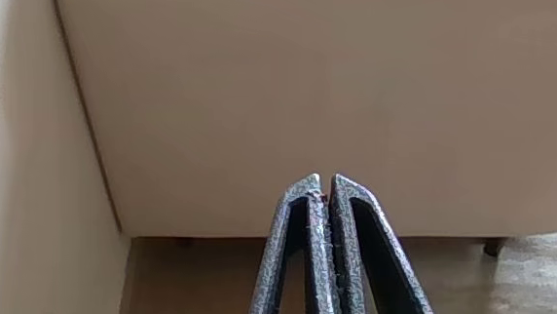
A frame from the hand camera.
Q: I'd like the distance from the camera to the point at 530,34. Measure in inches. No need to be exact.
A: 34
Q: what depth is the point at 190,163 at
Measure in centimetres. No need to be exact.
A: 103
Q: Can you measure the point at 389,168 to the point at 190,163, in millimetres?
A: 325
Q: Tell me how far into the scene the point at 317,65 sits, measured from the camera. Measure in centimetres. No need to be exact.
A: 90
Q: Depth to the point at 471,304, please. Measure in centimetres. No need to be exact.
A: 124
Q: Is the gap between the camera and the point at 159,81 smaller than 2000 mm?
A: yes
